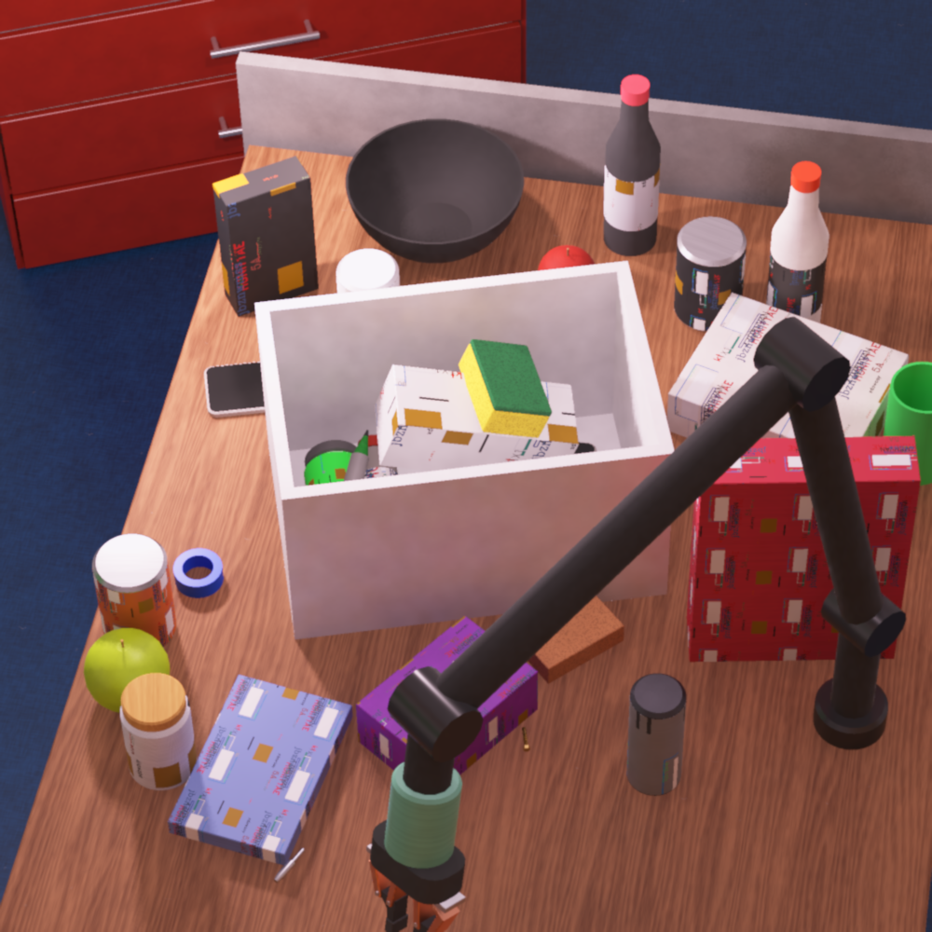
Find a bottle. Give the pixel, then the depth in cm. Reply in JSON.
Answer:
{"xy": [632, 174], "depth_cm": 337.8}

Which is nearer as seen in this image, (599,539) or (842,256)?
(599,539)

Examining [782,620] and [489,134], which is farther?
[489,134]

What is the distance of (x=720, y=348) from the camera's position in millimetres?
3302

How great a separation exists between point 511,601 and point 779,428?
342 mm

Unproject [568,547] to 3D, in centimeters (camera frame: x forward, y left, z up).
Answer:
(308.3, -10.1, -8.1)

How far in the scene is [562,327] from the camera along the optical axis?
3206mm

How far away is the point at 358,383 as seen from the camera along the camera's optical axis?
3226mm

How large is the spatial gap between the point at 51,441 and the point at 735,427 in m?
1.935

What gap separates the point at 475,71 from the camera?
4437mm

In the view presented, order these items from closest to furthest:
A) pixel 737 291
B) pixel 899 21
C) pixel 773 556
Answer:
pixel 773 556
pixel 737 291
pixel 899 21

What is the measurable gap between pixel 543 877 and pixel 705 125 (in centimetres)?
94.7

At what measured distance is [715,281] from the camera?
3.334 m

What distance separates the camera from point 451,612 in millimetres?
3136

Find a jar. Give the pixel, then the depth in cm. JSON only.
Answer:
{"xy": [157, 732], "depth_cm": 294.4}

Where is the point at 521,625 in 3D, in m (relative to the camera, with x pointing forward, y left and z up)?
(2.541, -0.045, -0.130)

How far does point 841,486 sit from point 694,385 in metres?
0.600

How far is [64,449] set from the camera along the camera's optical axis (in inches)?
168.74

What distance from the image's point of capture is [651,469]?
3.010m
